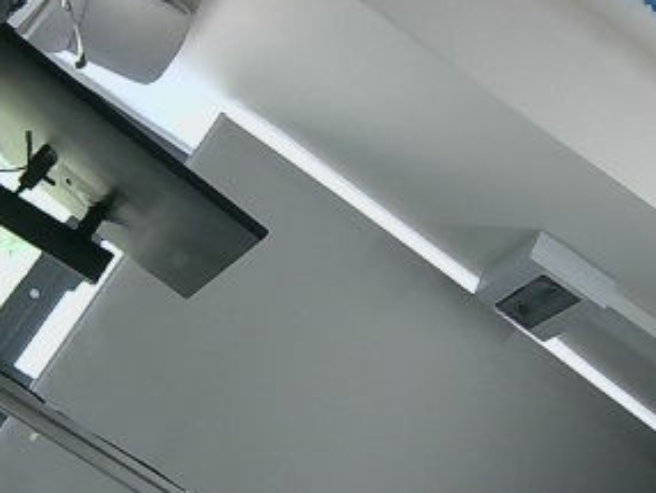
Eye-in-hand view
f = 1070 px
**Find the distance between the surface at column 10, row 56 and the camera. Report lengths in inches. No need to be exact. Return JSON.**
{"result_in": 39}

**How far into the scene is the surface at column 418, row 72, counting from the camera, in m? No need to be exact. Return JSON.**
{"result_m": 2.43}

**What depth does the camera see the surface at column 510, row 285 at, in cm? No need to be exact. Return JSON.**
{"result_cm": 279}

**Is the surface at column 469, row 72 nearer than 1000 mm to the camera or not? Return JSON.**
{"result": false}

